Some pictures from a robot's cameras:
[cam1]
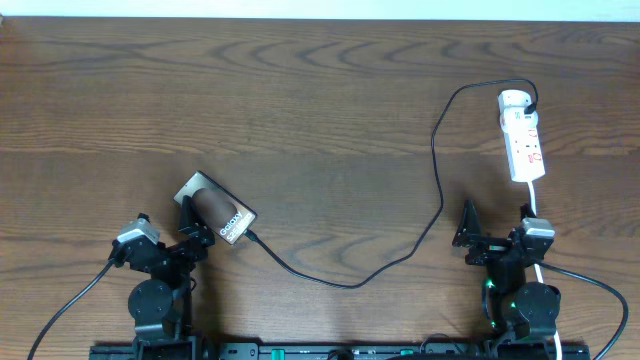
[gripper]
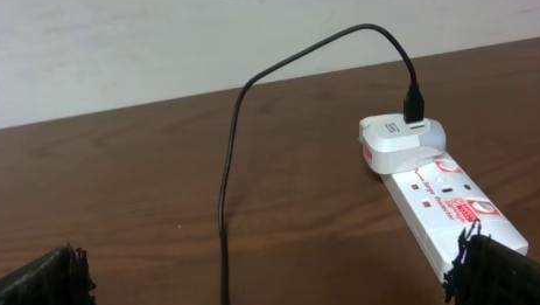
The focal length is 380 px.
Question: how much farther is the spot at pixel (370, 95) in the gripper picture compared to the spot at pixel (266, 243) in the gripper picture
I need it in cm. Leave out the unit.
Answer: 19.3

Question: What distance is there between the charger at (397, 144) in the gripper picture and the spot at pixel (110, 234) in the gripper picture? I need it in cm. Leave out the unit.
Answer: 28.1

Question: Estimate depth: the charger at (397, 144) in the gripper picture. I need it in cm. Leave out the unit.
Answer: 33.1

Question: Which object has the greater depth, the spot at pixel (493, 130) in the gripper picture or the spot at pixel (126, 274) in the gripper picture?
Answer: spot at pixel (493, 130) in the gripper picture

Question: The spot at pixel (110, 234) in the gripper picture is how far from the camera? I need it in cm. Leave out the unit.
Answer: 36.5

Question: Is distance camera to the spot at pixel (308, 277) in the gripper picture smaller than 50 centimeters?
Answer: Yes.

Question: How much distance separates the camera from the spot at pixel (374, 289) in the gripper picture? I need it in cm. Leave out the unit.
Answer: 27.6

